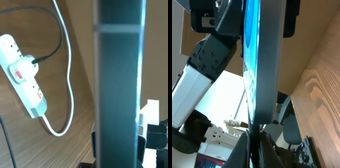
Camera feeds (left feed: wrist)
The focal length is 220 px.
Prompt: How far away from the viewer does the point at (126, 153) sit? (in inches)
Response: I'd estimate 2.2 in.

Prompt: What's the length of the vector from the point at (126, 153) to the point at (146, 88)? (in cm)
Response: 84.2 cm

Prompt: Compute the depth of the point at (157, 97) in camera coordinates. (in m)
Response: Around 0.852 m.

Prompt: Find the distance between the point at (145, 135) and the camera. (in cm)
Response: The point at (145, 135) sits about 16.0 cm away.

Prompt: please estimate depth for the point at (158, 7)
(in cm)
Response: The camera is 79.7 cm from the point at (158, 7).

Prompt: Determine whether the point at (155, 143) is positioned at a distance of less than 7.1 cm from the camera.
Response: No

